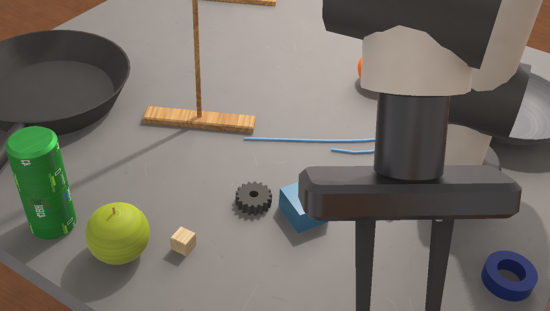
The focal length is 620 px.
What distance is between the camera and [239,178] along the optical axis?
82.3 centimetres

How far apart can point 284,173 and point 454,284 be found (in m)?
0.261

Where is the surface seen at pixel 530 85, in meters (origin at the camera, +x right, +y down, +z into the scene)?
(0.401, -0.109, 0.975)

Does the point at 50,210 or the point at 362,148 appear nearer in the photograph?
the point at 50,210

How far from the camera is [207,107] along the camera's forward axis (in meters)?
0.936

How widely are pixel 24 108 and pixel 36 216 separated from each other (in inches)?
10.46

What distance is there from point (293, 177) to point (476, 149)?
0.773 feet

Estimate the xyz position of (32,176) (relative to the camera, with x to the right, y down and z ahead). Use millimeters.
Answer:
(-257, 22, 658)

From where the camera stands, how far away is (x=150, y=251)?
0.724m

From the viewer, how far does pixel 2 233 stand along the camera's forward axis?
73.3cm

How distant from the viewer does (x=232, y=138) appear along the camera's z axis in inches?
34.82

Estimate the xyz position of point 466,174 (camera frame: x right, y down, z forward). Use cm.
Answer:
(13.3, 1.3, 43.0)

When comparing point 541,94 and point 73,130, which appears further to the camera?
point 541,94

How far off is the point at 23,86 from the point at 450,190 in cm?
74.5

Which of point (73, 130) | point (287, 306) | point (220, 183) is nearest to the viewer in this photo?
point (287, 306)

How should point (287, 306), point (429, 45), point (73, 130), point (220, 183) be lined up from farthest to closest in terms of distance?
point (73, 130)
point (220, 183)
point (287, 306)
point (429, 45)

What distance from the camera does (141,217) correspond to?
2.266 ft

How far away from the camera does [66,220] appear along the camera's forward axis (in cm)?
72.1

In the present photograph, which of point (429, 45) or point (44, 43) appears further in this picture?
point (44, 43)

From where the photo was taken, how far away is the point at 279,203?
2.567 feet

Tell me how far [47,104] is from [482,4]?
2.384ft

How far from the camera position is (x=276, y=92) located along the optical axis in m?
0.972

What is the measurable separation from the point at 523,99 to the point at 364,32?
0.671 metres
